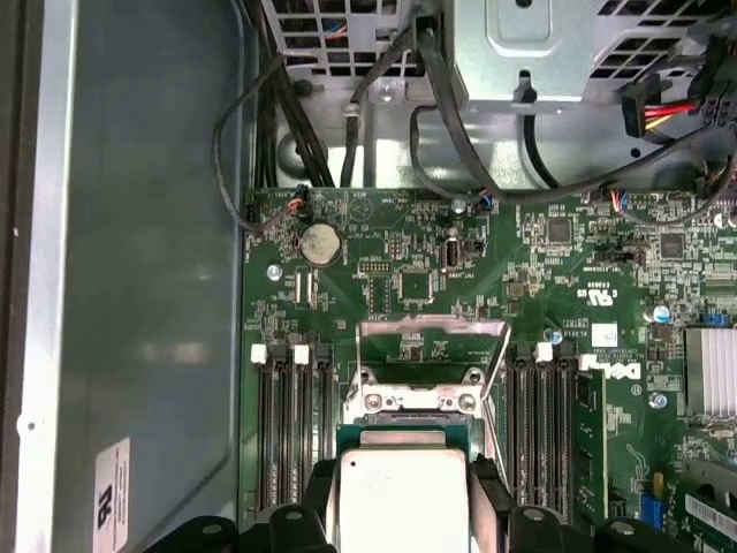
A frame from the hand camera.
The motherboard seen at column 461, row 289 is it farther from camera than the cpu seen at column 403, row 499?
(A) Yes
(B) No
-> A
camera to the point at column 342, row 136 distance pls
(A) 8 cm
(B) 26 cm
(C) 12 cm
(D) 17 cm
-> B
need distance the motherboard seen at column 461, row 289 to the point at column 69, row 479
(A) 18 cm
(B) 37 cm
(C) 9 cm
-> A
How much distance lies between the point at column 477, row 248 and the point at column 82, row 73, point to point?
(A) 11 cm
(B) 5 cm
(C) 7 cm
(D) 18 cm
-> D
